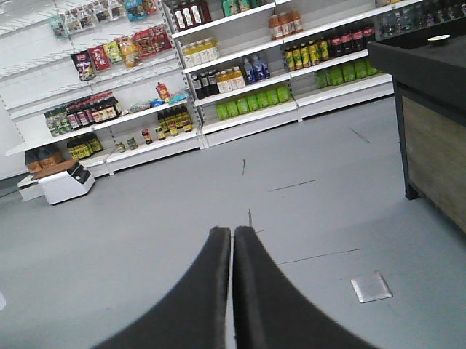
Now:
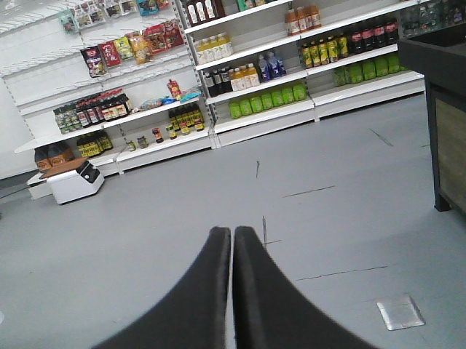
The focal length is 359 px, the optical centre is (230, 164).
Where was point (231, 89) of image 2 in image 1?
[218, 91]
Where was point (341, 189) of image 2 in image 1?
[321, 182]
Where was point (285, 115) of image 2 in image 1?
[270, 116]
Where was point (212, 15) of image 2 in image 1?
[199, 20]
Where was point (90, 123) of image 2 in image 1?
[80, 125]
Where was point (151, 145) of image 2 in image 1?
[140, 146]
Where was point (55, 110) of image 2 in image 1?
[46, 113]
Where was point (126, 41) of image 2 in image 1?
[115, 46]
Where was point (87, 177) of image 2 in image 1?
[78, 178]
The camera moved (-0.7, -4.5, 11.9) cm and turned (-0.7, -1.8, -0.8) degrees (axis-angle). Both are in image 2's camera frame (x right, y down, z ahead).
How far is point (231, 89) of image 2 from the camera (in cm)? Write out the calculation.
In image 1: (218, 91)
Lens distortion: small
With the camera's turn undone = (218, 91) rotated by (0.7, 1.8, 0.8) degrees = (230, 86)
Disparity in y = 86 - 89 = -3 px, too small to triangulate
Depth ~ 318.0 cm
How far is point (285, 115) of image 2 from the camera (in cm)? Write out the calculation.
In image 1: (270, 116)
Lens distortion: small
With the camera's turn undone = (270, 116) rotated by (0.7, 1.8, 0.8) degrees = (282, 112)
Disparity in x = 282 - 285 = -3 px, too small to triangulate
Depth ~ 308.1 cm
